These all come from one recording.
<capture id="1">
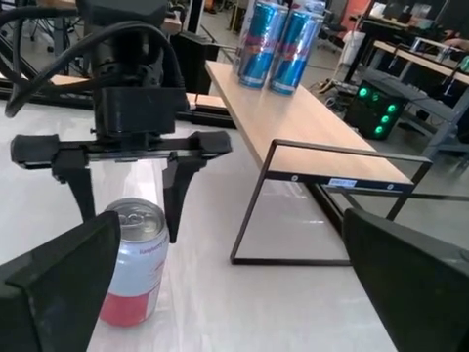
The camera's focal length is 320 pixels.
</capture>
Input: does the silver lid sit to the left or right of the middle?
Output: Left
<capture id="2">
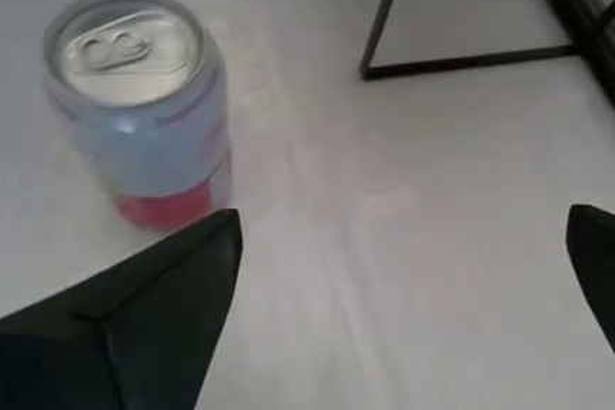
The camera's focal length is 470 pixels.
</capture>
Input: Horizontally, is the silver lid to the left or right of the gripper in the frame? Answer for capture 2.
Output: Left
